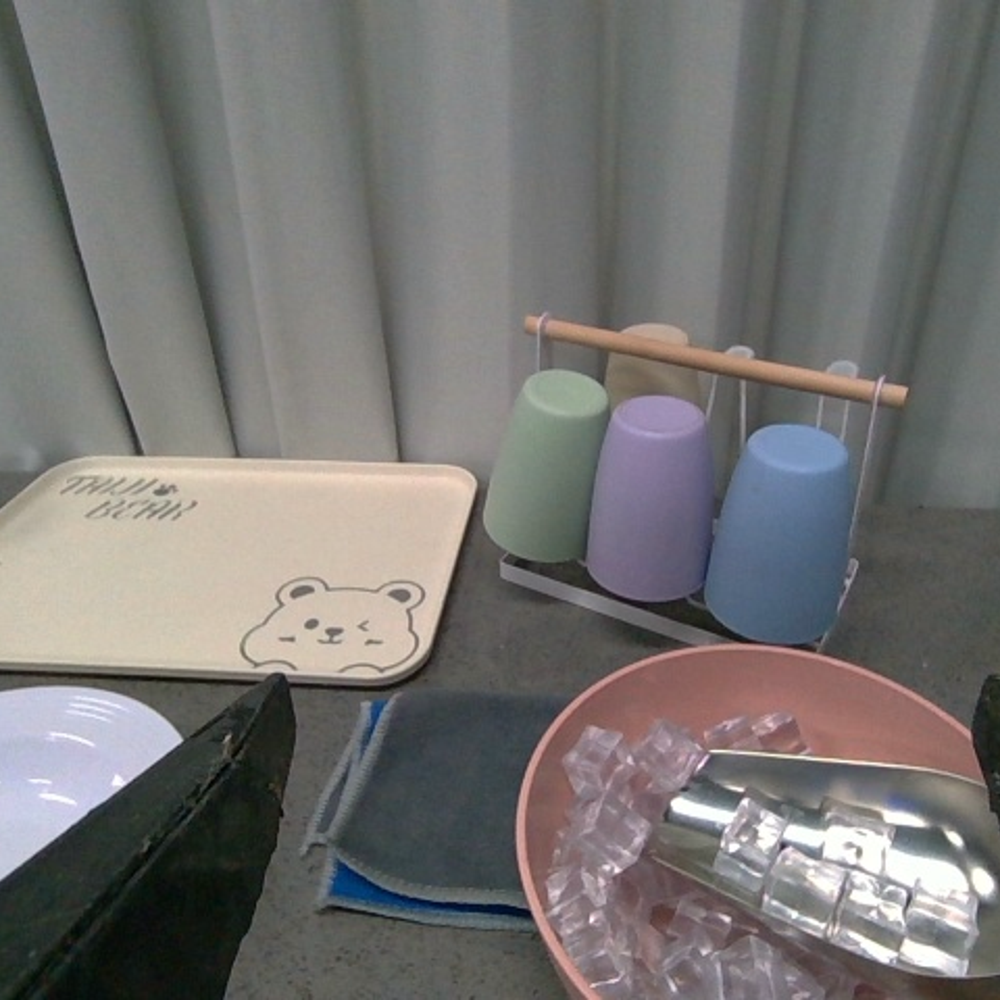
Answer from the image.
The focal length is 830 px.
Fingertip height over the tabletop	28 centimetres
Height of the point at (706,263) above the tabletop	20 centimetres
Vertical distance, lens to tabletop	35 centimetres
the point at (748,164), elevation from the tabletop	27 centimetres
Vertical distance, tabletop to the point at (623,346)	17 centimetres
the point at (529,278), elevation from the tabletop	19 centimetres
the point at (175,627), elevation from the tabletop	0 centimetres
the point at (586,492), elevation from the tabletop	11 centimetres
